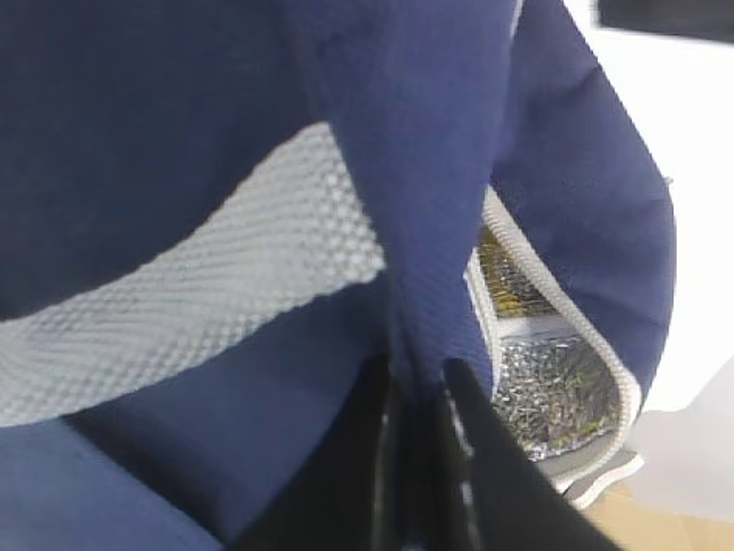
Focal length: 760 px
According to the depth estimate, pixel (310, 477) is 0.086 metres from the camera.
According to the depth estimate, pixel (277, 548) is 0.072 metres from the camera.
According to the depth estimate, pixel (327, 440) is 0.093 metres from the camera.
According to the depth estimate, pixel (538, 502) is 0.080 metres from the camera.
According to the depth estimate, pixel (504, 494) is 0.081 metres from the camera.
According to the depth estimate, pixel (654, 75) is 0.541 metres from the camera.
